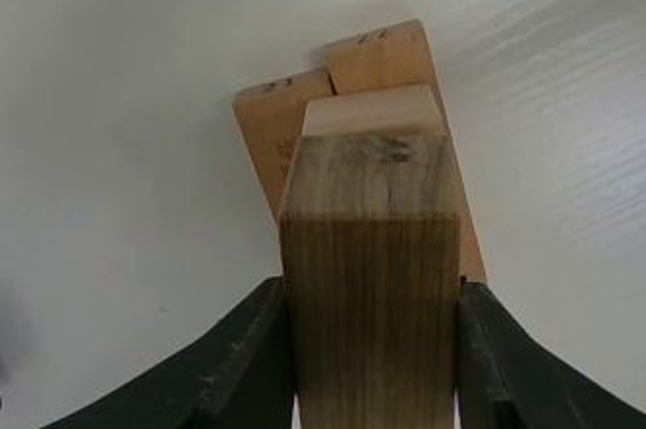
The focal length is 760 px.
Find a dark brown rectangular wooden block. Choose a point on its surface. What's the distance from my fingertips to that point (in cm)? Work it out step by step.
Where the fingertips would meet: at (375, 292), depth ≈ 14.9 cm
Dark brown rectangular wooden block: at (370, 211), depth ≈ 12.3 cm
Ahead = object depth - fingertip depth = 12.3 - 14.9 = -2.6 cm
Right of the fingertips ≈ 0.0 cm
Down from the fingertips ≈ -1.6 cm
Total distance = √(ahead² + right² + down²) = √((-2.6)² + 0.0² + (-1.6)²) = 3.1 cm
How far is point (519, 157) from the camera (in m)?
0.207
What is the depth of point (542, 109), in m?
0.201
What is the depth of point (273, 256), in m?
0.213
